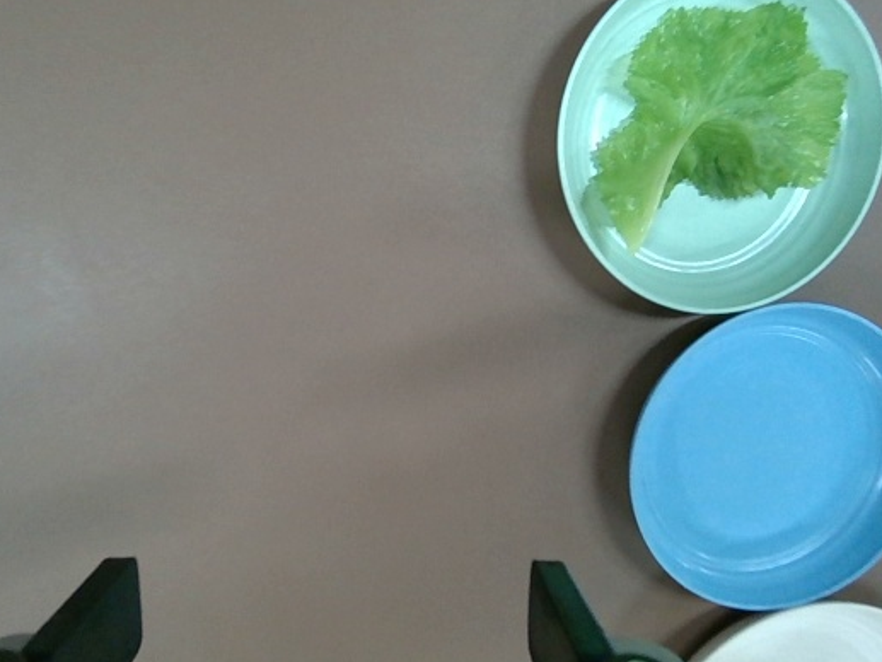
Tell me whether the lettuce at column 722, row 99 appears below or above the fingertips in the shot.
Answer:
The lettuce at column 722, row 99 appears above the fingertips in the shot.
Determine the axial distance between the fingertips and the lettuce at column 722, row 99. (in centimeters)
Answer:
22.6 centimeters forward.
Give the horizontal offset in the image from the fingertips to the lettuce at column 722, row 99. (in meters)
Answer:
About 0.207 meters to the right, I think.
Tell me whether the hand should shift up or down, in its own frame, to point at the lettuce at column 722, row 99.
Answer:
In the gripper's frame, the vertical direction toward the lettuce at column 722, row 99 is up.
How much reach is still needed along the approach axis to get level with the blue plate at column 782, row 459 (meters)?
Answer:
About 0.262 meters along the axis.
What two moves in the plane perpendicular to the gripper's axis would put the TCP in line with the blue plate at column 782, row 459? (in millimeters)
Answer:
You'd move 275 millimeters to the right and 34 millimeters down.
